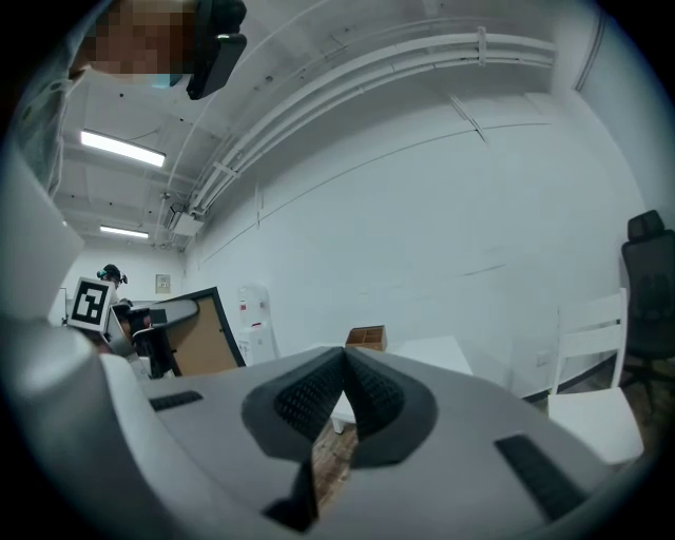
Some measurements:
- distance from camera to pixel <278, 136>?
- Roughly 137.0 cm
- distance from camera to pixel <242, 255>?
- Roughly 202.3 cm
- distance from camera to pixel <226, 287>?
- Roughly 220.0 cm
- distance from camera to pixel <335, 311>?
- Roughly 129.6 cm
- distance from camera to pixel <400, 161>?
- Roughly 113.3 cm
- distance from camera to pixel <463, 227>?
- Roughly 90.9 cm
